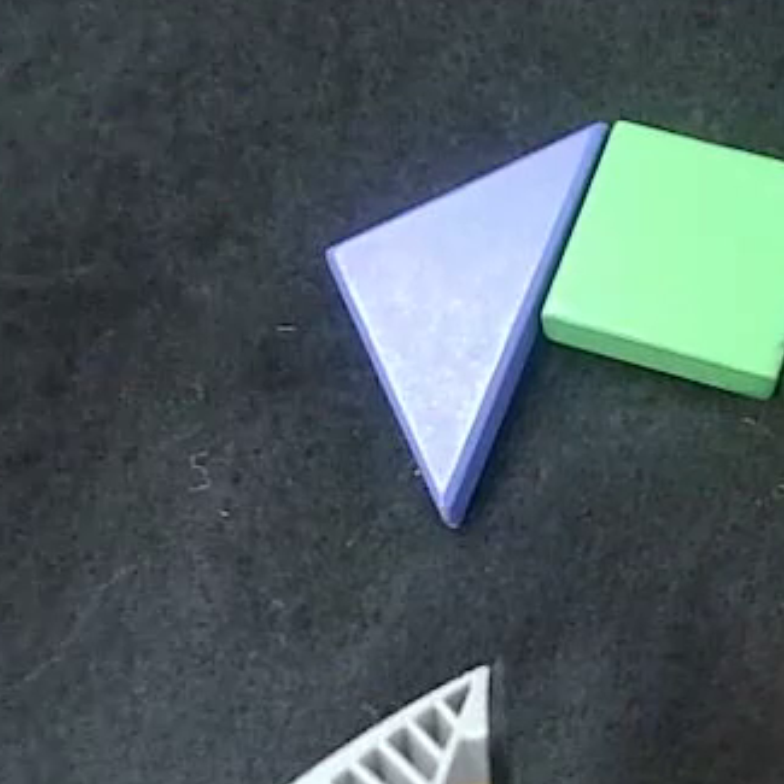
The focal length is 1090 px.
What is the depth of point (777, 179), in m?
0.169
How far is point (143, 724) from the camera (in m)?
0.168
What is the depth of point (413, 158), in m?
0.181
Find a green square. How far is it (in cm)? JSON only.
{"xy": [688, 254], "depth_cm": 16.7}
